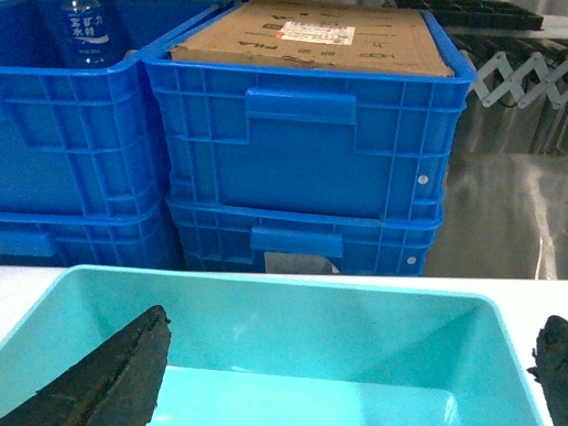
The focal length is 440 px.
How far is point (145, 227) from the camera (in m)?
0.485
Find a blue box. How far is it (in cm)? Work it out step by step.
Position in the image: (341, 143)
Endpoints: (166, 131), (458, 115)
Size in pixels = sqrt((458 - 166)^2 + (131 - 115)^2) = 292 px
Real size: about 29.2 cm
Depth = focal length * real size / size in pixels = 440 * 29.2 / 292 = 44.0 cm
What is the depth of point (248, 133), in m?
0.441
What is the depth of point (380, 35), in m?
0.600
